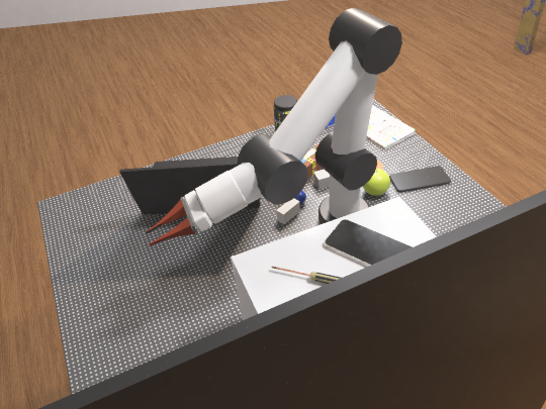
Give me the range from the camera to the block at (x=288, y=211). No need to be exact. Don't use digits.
one hundred twenty-five centimetres

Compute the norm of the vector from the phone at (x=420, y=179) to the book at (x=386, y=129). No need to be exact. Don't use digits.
twenty-two centimetres

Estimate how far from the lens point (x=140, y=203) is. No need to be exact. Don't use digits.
one hundred twenty-eight centimetres

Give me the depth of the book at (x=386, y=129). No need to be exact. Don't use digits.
one hundred fifty centimetres

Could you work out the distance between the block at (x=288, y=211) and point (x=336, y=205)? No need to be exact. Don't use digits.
twelve centimetres

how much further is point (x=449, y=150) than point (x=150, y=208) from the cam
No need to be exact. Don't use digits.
one hundred forty-eight centimetres

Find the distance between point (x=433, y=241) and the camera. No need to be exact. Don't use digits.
seventy-one centimetres

